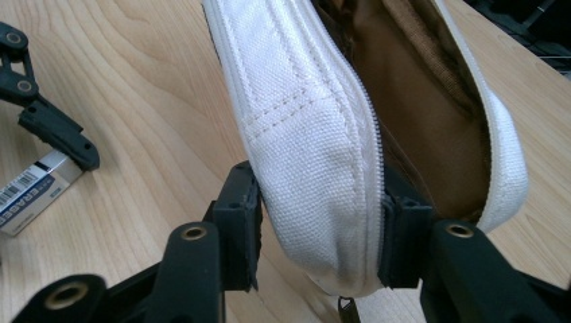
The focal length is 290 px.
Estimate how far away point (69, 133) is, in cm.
15.1
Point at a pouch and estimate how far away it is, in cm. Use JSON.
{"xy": [357, 117], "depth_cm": 7.2}
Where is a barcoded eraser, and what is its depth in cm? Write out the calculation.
Pixel: (41, 185)
Endpoints: (19, 176), (46, 206)
Span in pixels = √((46 - 19)² + (206 - 176)²) = 40 px
Actual span ≈ 1.9 cm
Depth = focal length × actual span / span in pixels = 290 × 1.9 / 40 = 13.8 cm
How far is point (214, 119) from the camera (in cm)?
19.9
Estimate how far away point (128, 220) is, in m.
0.16
